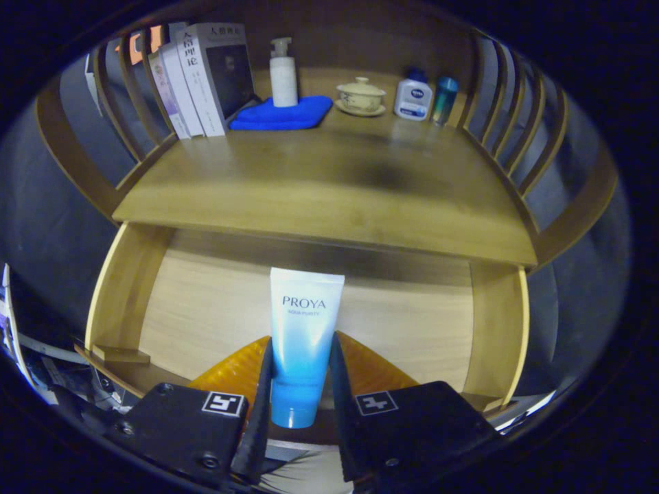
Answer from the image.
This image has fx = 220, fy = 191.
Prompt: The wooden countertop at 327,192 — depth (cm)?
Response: 18.3 cm.

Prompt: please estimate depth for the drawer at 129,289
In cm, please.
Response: 18.7 cm.

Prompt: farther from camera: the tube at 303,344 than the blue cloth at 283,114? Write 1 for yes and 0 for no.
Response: 0

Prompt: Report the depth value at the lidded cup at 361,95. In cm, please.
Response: 26.1 cm.

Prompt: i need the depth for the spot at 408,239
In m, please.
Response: 0.161 m.

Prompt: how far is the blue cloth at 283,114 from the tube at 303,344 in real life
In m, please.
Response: 0.318 m.

